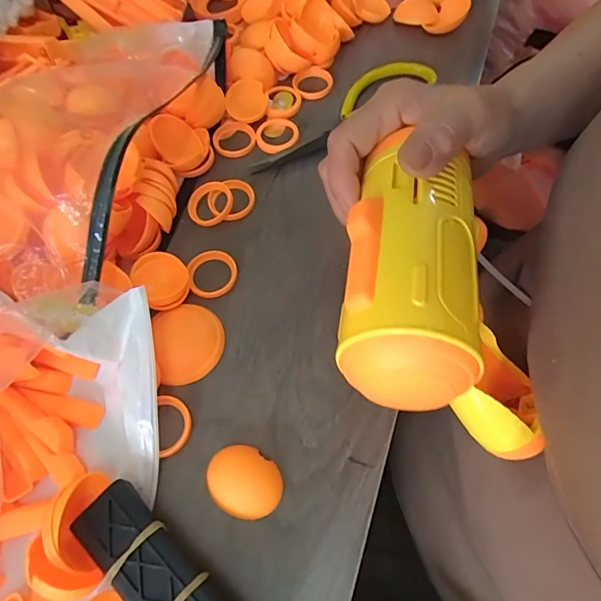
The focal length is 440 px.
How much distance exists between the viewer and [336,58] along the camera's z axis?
39.0cm

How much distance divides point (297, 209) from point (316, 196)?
0.055ft

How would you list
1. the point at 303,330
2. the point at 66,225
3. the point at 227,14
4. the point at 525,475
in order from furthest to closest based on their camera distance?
1. the point at 227,14
2. the point at 303,330
3. the point at 66,225
4. the point at 525,475

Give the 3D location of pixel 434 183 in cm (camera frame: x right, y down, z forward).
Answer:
(6.3, -5.5, 20.6)

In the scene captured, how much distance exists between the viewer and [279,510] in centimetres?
23.8

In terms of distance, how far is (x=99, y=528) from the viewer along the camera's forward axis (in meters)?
0.217

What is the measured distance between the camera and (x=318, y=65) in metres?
0.384

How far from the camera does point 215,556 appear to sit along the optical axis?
0.749 ft

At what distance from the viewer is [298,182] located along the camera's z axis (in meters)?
0.338

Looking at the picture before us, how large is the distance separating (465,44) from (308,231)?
24.2cm

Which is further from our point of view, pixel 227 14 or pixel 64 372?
pixel 227 14

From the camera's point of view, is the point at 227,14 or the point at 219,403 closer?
the point at 219,403

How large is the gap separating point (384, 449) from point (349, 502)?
0.112 feet

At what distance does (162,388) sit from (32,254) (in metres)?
0.107

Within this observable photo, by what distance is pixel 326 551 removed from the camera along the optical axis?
0.745 ft

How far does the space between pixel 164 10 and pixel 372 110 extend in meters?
0.267

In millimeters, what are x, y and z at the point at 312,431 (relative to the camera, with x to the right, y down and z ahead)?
(7, 76, 255)

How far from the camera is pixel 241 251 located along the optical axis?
0.314m

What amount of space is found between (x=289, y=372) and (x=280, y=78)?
27.3cm

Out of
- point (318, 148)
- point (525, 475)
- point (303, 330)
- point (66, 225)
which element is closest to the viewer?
point (525, 475)

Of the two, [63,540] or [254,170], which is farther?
[254,170]

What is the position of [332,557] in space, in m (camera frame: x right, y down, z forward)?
(0.016, 0.132, 0.225)

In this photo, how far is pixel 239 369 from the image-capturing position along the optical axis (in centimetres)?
27.4
